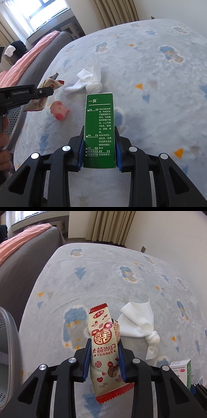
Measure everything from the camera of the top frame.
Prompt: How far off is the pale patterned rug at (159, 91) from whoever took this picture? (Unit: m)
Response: 0.160m

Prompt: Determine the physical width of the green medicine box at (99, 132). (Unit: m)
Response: 0.028m

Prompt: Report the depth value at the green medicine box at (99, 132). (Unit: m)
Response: 0.095m

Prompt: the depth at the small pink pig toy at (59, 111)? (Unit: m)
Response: 0.189m

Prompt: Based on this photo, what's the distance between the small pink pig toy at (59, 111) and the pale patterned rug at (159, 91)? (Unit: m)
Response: 0.186m

